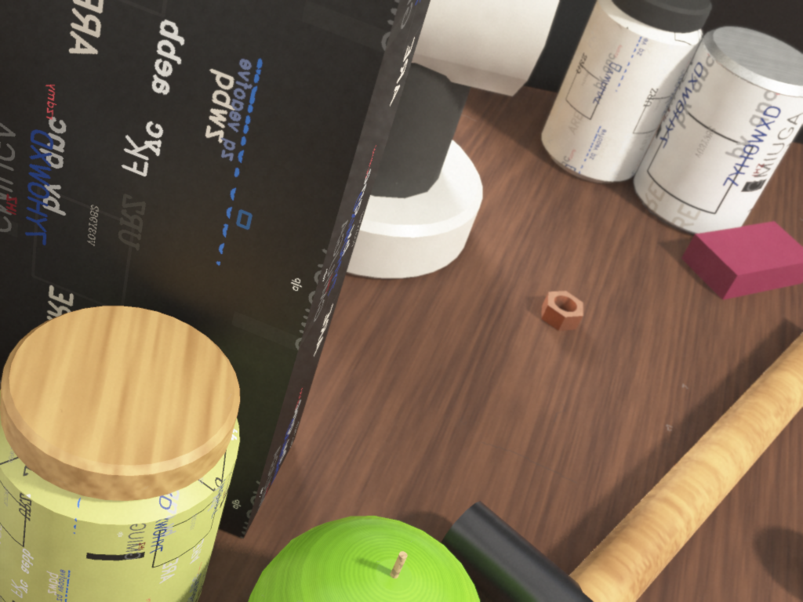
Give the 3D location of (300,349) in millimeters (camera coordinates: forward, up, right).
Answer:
(347, -16, -33)

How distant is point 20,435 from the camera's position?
0.292 meters

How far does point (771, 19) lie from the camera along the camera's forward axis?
2.417 ft

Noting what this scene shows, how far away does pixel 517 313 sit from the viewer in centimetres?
55.5

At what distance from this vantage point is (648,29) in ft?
2.004

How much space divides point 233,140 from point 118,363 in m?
0.075

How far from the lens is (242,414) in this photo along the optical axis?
1.196 feet

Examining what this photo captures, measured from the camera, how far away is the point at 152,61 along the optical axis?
0.294 meters

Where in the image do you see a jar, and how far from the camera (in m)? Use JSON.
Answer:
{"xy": [113, 458], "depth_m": 0.291}

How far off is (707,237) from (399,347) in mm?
225

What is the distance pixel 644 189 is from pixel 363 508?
1.075ft

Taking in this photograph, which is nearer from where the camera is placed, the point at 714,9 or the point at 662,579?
the point at 662,579

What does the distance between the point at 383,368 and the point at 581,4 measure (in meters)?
0.345

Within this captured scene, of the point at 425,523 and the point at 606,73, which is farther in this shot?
the point at 606,73

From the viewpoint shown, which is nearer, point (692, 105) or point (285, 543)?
point (285, 543)

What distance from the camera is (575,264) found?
604 mm

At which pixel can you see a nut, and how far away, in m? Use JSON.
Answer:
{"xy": [562, 310], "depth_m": 0.550}

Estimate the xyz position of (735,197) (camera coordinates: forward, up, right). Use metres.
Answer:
(0.641, 0.062, 0.201)

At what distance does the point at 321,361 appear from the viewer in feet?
1.602
